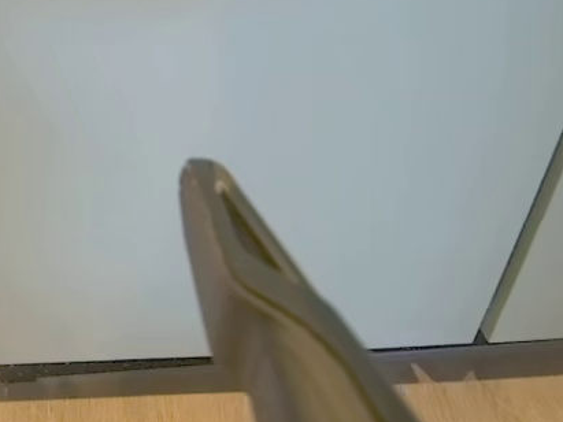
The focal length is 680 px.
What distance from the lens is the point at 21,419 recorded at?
0.597 meters

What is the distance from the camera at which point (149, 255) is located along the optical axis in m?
0.484

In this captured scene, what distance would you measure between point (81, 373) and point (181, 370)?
10.3 centimetres

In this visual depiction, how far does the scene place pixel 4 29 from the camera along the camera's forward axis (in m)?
0.338

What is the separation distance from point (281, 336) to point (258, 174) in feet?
1.225

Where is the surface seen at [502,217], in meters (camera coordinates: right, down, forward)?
(0.141, 0.001, 0.532)

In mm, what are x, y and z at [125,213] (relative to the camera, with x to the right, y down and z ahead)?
(-100, 4, 451)

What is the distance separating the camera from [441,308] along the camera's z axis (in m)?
0.590

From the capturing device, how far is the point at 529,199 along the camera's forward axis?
0.523 m

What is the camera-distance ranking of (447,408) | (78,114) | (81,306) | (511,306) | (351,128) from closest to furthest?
(78,114) < (351,128) < (81,306) < (511,306) < (447,408)

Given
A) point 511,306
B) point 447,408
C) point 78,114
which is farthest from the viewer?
point 447,408

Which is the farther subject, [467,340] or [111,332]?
[467,340]

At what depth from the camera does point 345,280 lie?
54.4 cm

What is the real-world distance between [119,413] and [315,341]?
0.582 metres

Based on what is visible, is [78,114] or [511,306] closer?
[78,114]

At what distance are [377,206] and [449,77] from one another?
0.102 metres

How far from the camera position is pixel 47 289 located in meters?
0.486

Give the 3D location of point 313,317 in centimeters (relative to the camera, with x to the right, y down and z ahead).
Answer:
(0.3, 1.2, 8.5)

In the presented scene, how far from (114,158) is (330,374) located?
35.7 cm

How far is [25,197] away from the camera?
42.3cm

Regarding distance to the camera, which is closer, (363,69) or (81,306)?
(363,69)

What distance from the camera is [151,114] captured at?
15.81 inches

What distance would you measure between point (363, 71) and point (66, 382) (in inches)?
15.71
